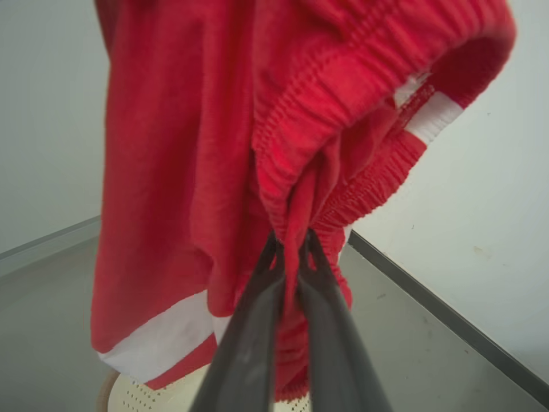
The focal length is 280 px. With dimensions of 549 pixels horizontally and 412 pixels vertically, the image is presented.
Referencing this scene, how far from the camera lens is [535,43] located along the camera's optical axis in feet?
1.10

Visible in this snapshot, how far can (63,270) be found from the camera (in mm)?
588

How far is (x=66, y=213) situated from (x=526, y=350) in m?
0.96

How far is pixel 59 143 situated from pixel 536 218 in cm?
85.6

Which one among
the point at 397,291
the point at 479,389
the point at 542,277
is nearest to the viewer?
the point at 542,277

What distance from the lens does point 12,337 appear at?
0.46 meters

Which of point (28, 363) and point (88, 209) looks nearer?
point (28, 363)

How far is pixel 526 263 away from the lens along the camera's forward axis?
40.5 cm

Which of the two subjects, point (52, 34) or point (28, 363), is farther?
point (52, 34)

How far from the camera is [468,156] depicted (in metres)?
0.45

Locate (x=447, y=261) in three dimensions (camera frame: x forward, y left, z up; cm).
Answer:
(53.3, -35.2, -11.2)

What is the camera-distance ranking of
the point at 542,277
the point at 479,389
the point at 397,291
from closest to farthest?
the point at 542,277 < the point at 479,389 < the point at 397,291

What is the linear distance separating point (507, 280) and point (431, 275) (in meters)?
0.15

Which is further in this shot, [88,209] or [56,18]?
[88,209]

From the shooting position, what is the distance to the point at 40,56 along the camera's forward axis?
1.719ft

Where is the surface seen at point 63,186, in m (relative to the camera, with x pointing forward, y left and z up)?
(0.637, 0.438, 0.039)

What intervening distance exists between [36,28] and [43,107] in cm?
12.7

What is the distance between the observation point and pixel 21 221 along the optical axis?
1.923 feet

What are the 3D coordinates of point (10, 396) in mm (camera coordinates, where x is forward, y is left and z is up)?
(390, 367, -263)

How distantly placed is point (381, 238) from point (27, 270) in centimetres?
75.0

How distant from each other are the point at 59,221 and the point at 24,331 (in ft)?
0.83

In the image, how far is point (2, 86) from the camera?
19.43 inches

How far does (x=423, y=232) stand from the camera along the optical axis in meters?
0.56
